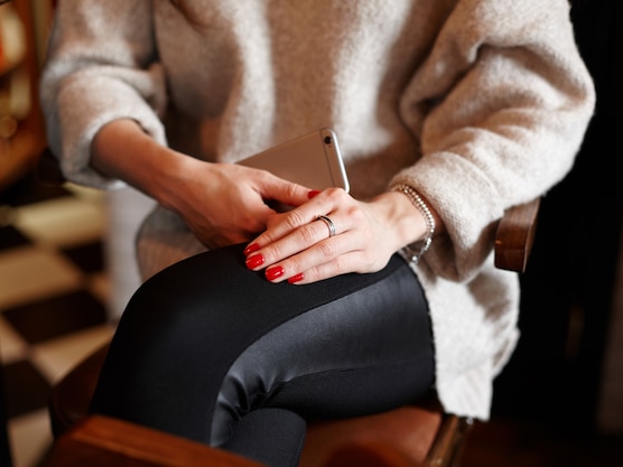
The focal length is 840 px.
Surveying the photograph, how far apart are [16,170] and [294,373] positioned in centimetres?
243

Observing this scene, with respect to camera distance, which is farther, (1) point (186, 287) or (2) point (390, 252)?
(2) point (390, 252)

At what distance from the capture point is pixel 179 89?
3.57ft

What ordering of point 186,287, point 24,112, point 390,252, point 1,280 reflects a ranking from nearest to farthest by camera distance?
point 186,287, point 390,252, point 1,280, point 24,112

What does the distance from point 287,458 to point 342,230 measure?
22 centimetres

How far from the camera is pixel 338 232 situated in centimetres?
79

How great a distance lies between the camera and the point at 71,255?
8.08ft

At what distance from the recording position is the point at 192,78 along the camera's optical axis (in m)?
1.06

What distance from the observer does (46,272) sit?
93.0 inches

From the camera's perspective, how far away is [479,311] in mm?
987

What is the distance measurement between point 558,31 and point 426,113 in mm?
185

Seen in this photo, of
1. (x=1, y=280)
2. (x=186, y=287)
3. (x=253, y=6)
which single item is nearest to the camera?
(x=186, y=287)

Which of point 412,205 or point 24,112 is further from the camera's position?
point 24,112

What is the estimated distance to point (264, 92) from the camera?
1.01 meters

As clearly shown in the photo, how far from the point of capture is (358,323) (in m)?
0.80

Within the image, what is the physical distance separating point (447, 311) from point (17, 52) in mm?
2499

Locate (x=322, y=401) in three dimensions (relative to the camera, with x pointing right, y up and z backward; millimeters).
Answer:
(10, -165, -823)

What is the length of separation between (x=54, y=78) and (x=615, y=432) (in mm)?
1252

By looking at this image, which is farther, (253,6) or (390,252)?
(253,6)

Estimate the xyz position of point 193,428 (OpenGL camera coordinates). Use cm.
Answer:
(-9, -15, -66)

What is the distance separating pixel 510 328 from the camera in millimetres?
1019

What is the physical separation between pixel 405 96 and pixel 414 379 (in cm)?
33

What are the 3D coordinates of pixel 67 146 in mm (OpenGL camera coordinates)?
(-291, 104, -995)
